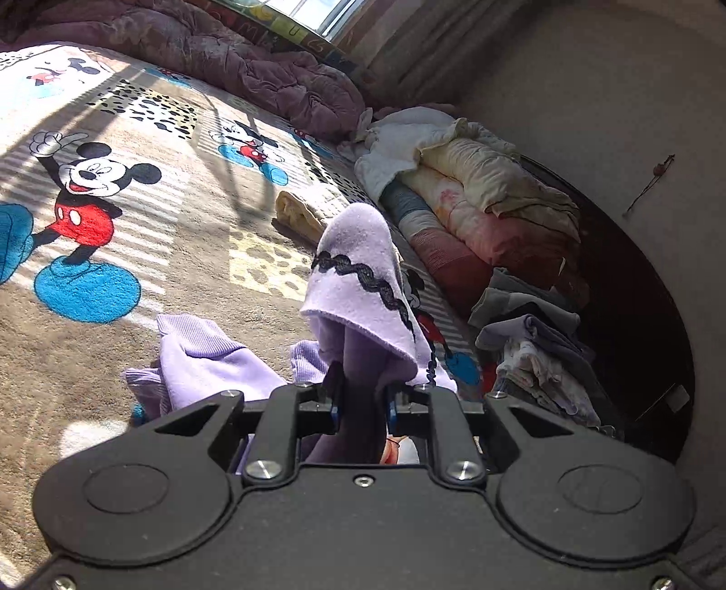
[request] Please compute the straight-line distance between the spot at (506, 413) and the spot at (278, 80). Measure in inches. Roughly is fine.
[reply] That's roughly 61 in.
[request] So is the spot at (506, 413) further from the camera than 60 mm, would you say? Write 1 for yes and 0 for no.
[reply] 1
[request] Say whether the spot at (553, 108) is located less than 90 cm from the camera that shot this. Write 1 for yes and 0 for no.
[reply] 0
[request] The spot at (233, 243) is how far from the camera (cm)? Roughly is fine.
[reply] Around 44 cm.
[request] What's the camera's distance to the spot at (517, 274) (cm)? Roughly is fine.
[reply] The camera is 80 cm from the spot at (517, 274).
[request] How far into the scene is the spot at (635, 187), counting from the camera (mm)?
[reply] The depth is 1004 mm.
